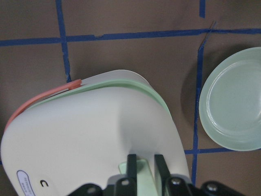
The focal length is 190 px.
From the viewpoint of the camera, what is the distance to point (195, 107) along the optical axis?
0.38 m

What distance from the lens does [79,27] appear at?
1.094 ft

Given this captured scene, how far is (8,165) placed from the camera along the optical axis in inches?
7.91

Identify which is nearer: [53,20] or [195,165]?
[53,20]

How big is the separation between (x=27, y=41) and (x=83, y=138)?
0.822 feet

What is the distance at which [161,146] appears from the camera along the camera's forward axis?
0.18 meters

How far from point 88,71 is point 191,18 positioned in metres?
0.21

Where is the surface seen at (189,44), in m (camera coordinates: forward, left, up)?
(0.346, -0.107, 0.097)

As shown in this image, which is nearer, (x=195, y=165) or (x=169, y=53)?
(x=169, y=53)

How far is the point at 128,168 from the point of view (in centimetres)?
13.3

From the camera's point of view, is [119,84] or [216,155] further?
[216,155]

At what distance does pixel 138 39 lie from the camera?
34.1 cm

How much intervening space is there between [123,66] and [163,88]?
0.09 meters

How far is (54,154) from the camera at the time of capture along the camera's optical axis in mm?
191

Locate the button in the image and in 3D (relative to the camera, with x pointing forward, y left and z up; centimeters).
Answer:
(143, 175), at (12.4, -0.8, -5.0)

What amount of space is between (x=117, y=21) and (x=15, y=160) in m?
0.26

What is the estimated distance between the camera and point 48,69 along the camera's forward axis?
351 mm

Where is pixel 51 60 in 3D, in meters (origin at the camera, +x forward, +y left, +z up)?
(0.347, 0.146, 0.068)
